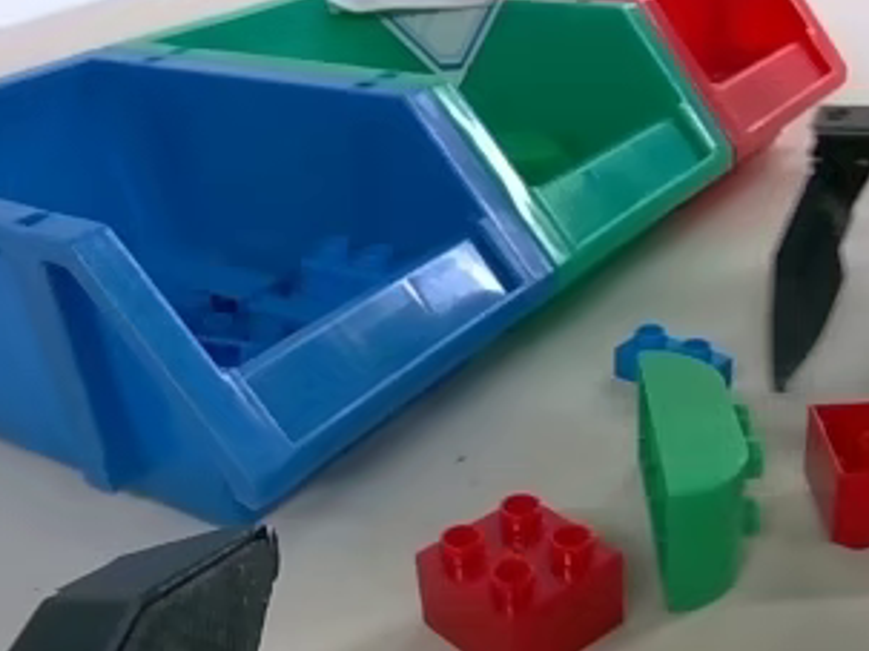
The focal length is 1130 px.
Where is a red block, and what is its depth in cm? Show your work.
Position in the image: (523, 589)
Opposite edges: (442, 636), (597, 537)
Apparent size = √((597 - 442)² + (636 - 537)²) = 184 px
Actual size ≈ 3.9 cm
Depth = focal length · actual size / apparent size = 1130 · 3.9 / 184 = 24.0 cm
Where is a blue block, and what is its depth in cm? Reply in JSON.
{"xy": [153, 351], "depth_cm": 24.0}
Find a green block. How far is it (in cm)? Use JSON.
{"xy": [701, 451], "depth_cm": 24.2}
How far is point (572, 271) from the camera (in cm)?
32.7
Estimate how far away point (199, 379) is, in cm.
24.3
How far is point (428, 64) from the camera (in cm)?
43.2
